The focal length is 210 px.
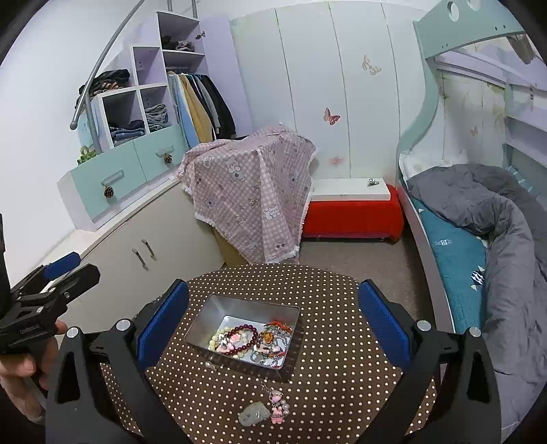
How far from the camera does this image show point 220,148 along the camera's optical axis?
3.817ft

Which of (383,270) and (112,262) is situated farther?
(383,270)

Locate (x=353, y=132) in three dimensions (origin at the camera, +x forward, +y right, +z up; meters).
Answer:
(1.359, 0.589, 0.655)

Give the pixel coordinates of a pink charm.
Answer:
(278, 411)

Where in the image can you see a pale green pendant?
[255,413]

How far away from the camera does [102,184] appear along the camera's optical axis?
68.1 centimetres

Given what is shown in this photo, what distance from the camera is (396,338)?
0.064 m

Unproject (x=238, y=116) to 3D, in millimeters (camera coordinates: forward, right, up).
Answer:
(1446, -262, 807)

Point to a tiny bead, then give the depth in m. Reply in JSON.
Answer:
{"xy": [212, 365], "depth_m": 0.256}

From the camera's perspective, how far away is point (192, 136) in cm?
113.3

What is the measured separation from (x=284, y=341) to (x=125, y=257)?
778mm

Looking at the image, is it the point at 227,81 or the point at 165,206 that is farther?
the point at 227,81

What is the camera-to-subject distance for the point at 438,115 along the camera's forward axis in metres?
1.028

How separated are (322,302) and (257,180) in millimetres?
736

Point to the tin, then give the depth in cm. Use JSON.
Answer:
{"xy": [212, 314], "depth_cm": 30.3}

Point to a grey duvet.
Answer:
(496, 222)

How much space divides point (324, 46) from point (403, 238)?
152.7cm

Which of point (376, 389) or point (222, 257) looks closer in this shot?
point (376, 389)

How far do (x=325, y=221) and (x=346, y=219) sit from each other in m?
0.151

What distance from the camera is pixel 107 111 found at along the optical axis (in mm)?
752

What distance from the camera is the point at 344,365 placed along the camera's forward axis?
23.0 cm

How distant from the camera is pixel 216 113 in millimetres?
1289
